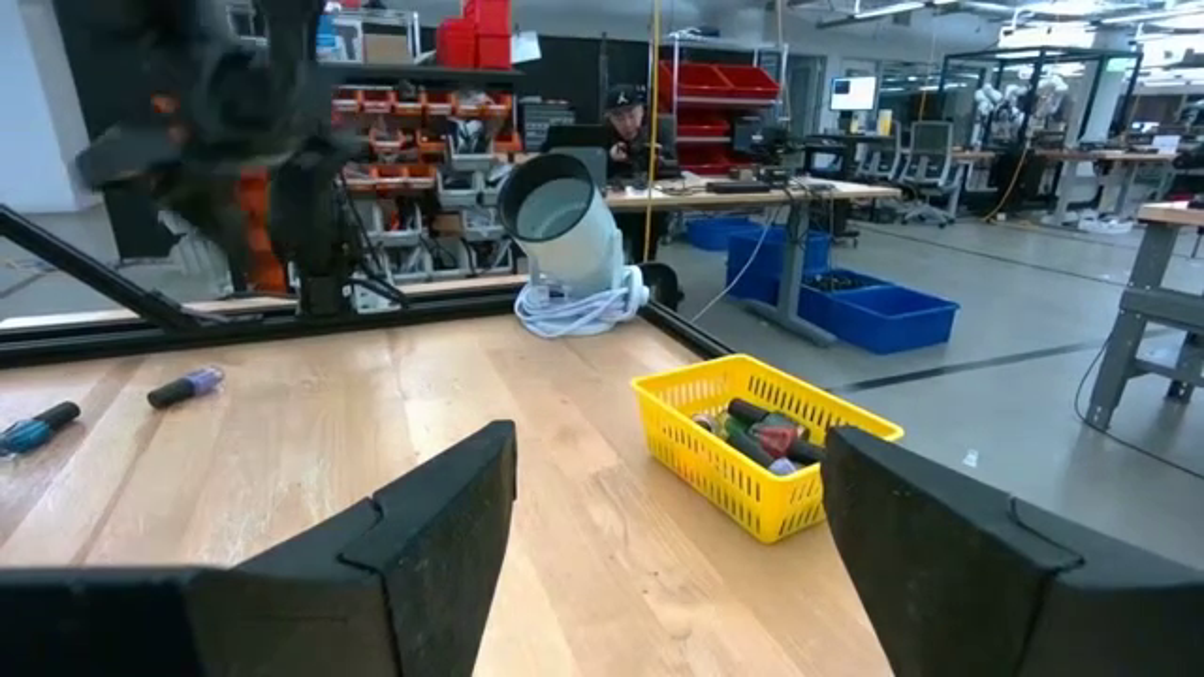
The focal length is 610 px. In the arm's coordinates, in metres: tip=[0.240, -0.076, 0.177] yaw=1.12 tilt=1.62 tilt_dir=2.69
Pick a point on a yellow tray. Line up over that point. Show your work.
Yellow tray: at (776, 504)
Spot straight below the gripper: below the image
Offset right in the image ≈ 0.087 m
Offset up in the image ≈ 0.200 m
Image right, in the arm's axes = (cos(yaw), sin(yaw)) = (cos(1.12), sin(1.12)) = (0.436, 0.900)
Image up, in the arm's axes = (-sin(yaw), cos(yaw)) = (-0.900, 0.436)
Move = offset right × image right + offset up × image up = 0.087 × (0.436, 0.900) + 0.200 × (-0.900, 0.436) = (-0.142, 0.165) m
Target = tip + move = (0.240, -0.076) + (-0.142, 0.165) = (0.098, 0.089) m
Distance to move = √((-0.142)² + 0.165²) = 0.218 m
Lined up already (within 0.02 m)? 0.218 ≥ 0.02, so no
